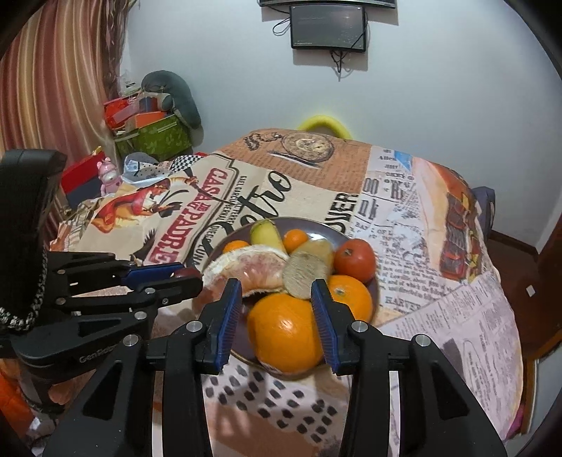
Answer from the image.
Input: Compare the depth of the point at 243,182 and the point at 254,331; which is closer to the camera?
A: the point at 243,182
B: the point at 254,331
Output: B
Input: Need depth of the point at 207,117 from the camera.
A: 2685mm
B: 3800mm
C: 1897mm
D: 1340mm
Output: D
Input: Find the depth of the point at 318,99.
A: 2256mm
B: 1043mm
Output: B
Input: what is distance of the point at 256,182 to the camera
A: 239mm
B: 416mm
Output: B
Input: closer to camera: the point at 157,208 or the point at 244,414?
A: the point at 157,208
B: the point at 244,414
Output: B
